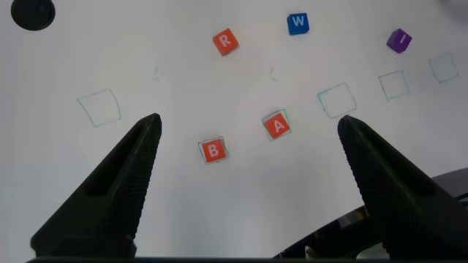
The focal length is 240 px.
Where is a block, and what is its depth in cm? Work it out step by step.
Pixel: (398, 41)
Edges: (390, 35), (407, 46)
Size in the image = √((407 - 390)² + (46 - 35)²) = 20 px
True size ≈ 3.4 cm
Distance = focal length · true size / size in the image = 240 · 3.4 / 20 = 40.8 cm
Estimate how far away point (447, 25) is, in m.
0.44
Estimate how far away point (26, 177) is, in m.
0.33
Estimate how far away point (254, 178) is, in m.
0.38
